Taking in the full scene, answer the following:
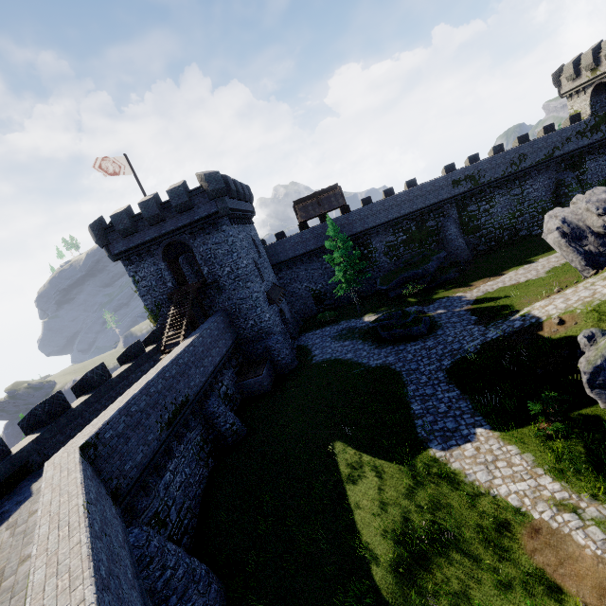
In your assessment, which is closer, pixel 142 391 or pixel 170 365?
pixel 142 391

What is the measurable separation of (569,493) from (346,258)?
2402 cm

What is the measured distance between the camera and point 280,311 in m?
32.4

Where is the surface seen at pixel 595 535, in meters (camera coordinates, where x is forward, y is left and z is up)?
(8.34, -8.04, -6.40)

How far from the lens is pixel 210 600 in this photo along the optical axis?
37.4ft

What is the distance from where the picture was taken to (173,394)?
15.6 metres

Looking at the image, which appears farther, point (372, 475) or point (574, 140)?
point (574, 140)

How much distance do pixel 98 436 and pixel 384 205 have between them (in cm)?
3453

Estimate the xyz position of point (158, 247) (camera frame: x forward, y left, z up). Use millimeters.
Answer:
(25000, 11914, 4570)

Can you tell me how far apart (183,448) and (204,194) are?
57.8 ft

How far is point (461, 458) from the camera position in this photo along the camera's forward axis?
1204 cm

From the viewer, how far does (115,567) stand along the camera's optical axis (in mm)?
6434

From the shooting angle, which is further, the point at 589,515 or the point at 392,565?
the point at 392,565

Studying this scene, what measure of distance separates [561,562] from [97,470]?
571 inches

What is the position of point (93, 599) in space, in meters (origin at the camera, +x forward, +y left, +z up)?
(4.60, 3.19, -4.51)

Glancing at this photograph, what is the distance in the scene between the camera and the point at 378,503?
12070 millimetres

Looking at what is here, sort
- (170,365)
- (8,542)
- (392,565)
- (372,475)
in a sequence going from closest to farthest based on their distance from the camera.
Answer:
(8,542) → (392,565) → (372,475) → (170,365)

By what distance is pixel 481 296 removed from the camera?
2544 cm

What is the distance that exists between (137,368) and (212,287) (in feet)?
29.0

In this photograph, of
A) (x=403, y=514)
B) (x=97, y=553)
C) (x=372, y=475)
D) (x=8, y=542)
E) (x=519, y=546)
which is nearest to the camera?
(x=97, y=553)

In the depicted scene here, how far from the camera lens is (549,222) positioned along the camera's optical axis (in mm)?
18375

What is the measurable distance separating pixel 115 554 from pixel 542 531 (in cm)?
1174

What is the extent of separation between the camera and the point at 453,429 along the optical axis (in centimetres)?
1344
